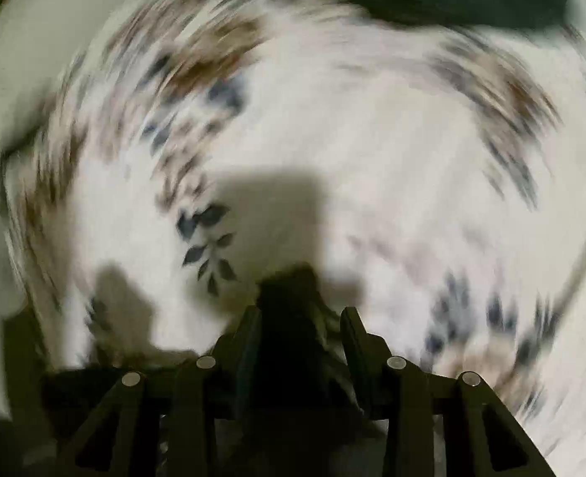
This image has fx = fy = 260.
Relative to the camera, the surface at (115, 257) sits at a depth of 7.8 in.
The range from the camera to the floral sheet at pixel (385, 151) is 6.6 in.
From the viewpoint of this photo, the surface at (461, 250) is 5.8 in away.
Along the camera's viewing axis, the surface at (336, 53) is 7.4 in out.
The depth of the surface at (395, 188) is 6.4 in.
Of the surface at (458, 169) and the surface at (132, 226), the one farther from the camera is the surface at (132, 226).
